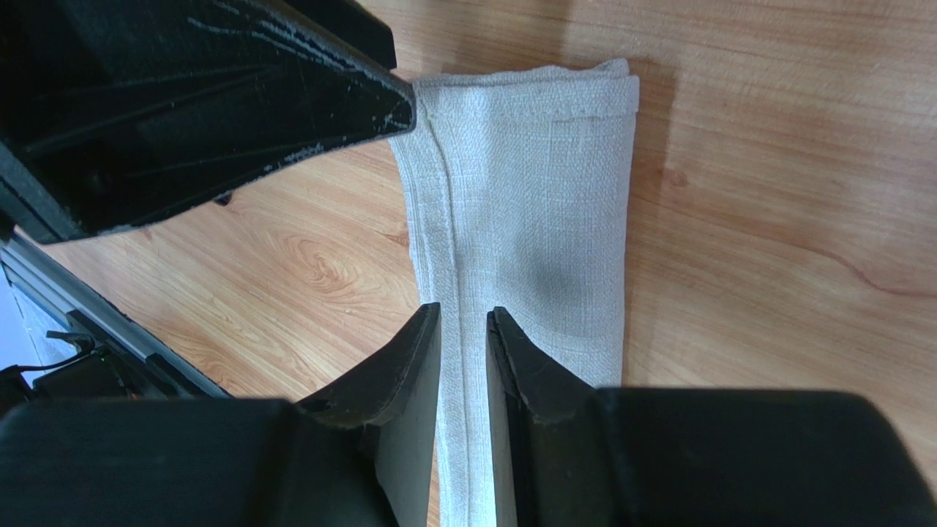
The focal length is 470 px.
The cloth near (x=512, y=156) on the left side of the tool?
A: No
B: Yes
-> A
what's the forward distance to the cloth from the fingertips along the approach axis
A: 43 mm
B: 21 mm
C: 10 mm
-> A
